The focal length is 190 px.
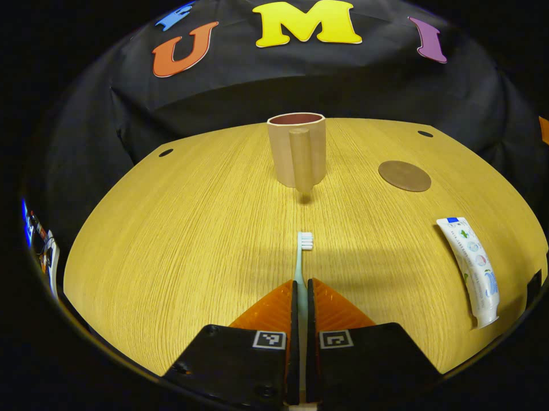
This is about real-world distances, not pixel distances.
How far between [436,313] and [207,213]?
0.291 metres

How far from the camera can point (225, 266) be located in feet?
0.563

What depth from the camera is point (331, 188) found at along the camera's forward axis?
235 millimetres

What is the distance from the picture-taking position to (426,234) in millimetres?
149

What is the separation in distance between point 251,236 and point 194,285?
87 millimetres

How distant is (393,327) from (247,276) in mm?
135

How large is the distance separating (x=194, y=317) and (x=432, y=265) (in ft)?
0.791

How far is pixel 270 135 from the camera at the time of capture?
0.716 feet

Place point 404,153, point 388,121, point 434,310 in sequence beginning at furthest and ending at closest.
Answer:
1. point 388,121
2. point 404,153
3. point 434,310

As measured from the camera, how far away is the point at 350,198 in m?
0.214

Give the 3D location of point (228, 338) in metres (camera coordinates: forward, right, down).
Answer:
(0.058, -0.024, 0.066)

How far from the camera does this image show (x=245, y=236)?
0.648 ft

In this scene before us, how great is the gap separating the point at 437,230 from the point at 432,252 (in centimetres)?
3.9

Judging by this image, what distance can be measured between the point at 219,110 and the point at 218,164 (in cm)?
33.4

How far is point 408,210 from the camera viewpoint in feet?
0.588

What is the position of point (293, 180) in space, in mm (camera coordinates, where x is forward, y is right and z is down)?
(242, 24, -38)

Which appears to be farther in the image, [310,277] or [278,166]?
[278,166]

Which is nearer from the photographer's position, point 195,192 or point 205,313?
point 205,313

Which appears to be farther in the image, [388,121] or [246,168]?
[388,121]

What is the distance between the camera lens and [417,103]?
388mm

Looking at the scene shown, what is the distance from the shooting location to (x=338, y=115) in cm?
50.5

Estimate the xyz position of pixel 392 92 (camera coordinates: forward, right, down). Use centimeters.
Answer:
(39.8, 36.5, -43.8)

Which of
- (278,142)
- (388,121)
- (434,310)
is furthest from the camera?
(388,121)
